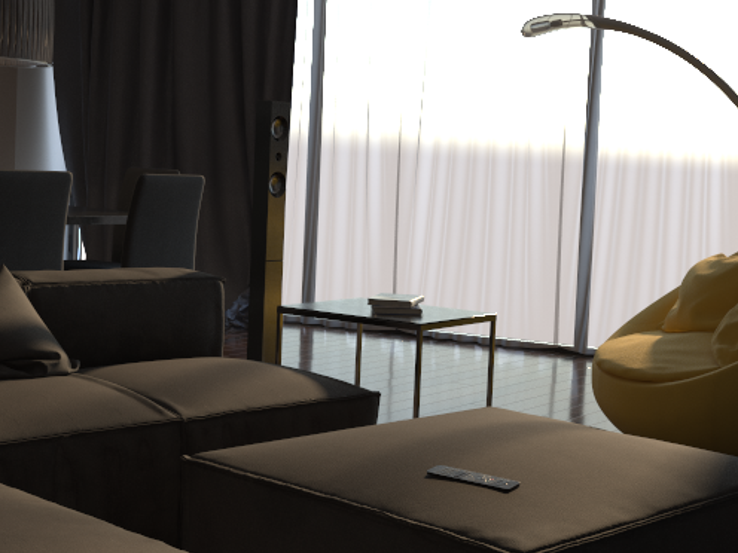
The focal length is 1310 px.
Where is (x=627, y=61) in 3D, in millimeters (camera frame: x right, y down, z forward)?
(1450, -1223, 7296)

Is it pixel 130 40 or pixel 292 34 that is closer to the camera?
pixel 292 34

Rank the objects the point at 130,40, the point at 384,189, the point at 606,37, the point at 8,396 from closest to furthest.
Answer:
the point at 8,396 < the point at 606,37 < the point at 384,189 < the point at 130,40

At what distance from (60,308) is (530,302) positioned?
391 centimetres

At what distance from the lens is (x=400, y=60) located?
802 centimetres

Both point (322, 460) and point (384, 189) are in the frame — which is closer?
point (322, 460)

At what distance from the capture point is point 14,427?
3320 mm

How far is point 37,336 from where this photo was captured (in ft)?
12.6

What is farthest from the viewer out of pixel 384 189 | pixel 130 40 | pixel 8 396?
pixel 130 40

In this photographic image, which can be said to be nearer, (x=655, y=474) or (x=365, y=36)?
(x=655, y=474)

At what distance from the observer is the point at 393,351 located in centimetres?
748

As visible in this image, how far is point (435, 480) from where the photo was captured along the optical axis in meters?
2.78

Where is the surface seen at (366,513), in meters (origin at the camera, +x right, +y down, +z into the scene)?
(0.00, 0.48, 2.69)

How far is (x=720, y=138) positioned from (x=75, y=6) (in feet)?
15.0

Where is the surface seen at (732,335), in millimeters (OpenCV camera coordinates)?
(1293, 215, 4570)

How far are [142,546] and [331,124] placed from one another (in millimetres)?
6174

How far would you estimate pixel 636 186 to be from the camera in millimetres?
7283

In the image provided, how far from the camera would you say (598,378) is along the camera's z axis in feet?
16.3

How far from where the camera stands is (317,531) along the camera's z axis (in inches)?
109

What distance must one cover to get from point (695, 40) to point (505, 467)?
4782 mm

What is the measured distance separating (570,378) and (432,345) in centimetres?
125

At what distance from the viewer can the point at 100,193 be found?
9011 millimetres

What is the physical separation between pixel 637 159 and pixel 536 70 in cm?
80
